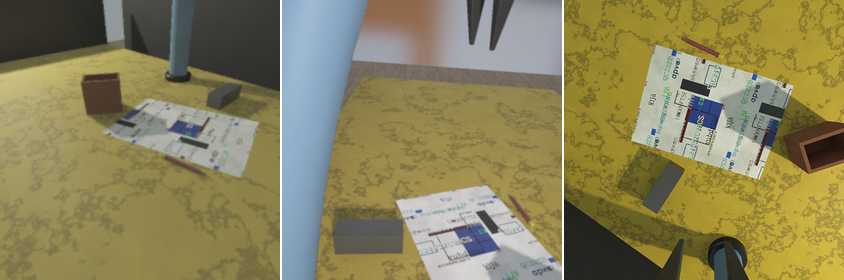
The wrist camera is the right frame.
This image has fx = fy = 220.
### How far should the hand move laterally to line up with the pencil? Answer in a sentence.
I'd say 10 mm left.

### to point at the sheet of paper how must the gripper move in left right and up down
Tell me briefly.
Roughly 5 mm right and 75 mm up.

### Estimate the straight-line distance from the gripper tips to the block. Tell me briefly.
Roughly 318 mm.

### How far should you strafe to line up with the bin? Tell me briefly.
243 mm right, approximately.

